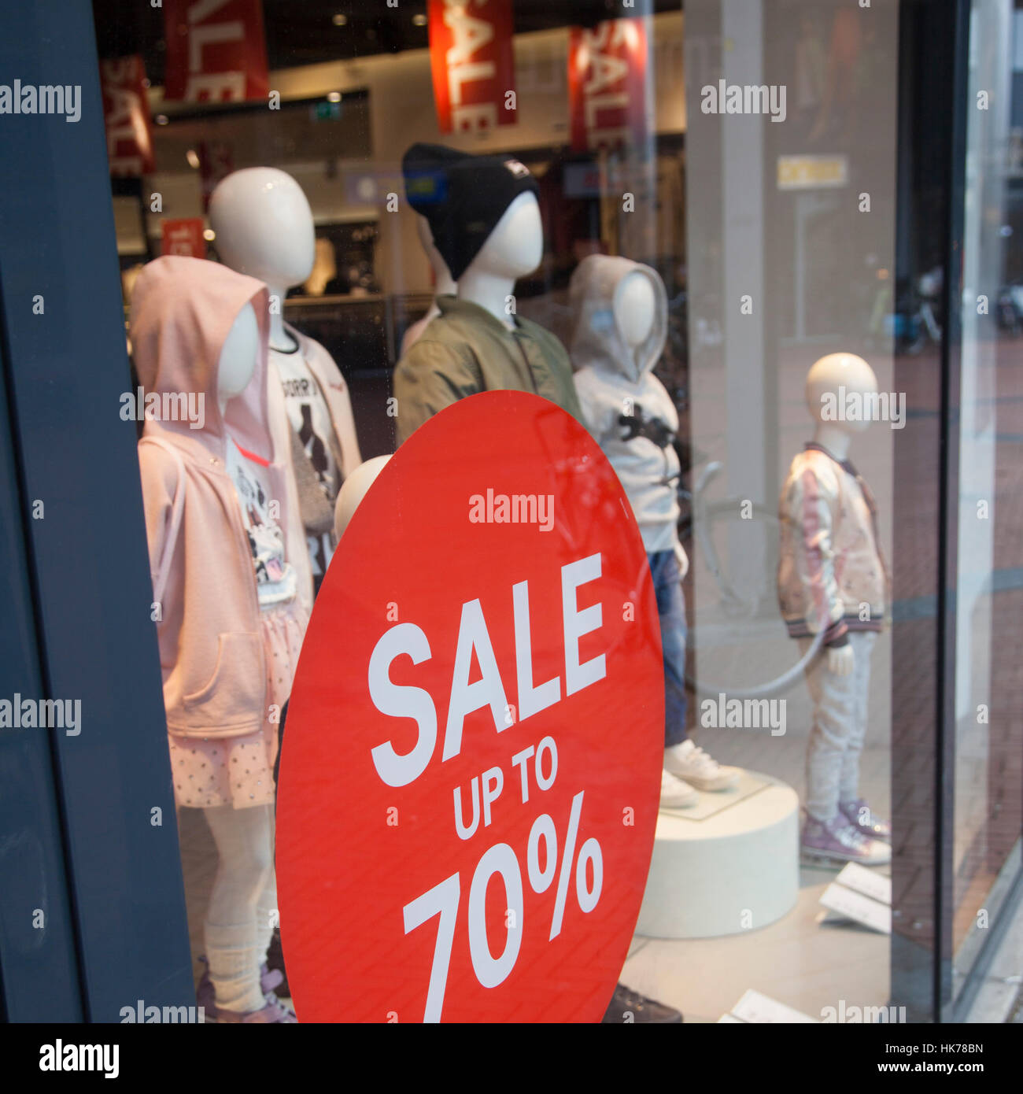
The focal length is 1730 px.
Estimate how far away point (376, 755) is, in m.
2.285
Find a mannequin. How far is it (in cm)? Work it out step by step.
Pixel: (219, 596)
Opposite edges: (197, 263), (246, 1018)
Apparent size = sqrt((246 - 197)**2 + (1018 - 263)**2) = 757 px
True size ~ 101.4 cm
Distance = focal length * true size / apparent size = 1730 * 101.4 / 757 = 231.7 cm
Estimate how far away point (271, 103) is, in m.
2.204
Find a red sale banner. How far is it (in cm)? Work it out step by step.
Pixel: (474, 733)
Opposite edges: (434, 1018), (518, 392)
Apparent size = sqrt((518 - 434)**2 + (1018 - 392)**2) = 632 px
True size ~ 89.2 cm
Distance = focal length * true size / apparent size = 1730 * 89.2 / 632 = 244.2 cm
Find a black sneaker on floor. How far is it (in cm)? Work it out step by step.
Pixel: (638, 1009)
Opposite edges: (607, 1004), (681, 1015)
Apparent size = sqrt((681 - 607)**2 + (1015 - 1004)**2) = 75 px
True size ~ 13.2 cm
Distance = focal length * true size / apparent size = 1730 * 13.2 / 75 = 304.5 cm
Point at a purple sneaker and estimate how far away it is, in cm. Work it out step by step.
Pixel: (209, 993)
Opposite edges: (196, 992), (283, 977)
Apparent size = sqrt((283 - 196)**2 + (992 - 977)**2) = 88 px
True size ~ 11.8 cm
Distance = focal length * true size / apparent size = 1730 * 11.8 / 88 = 232.0 cm
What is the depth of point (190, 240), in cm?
215.9
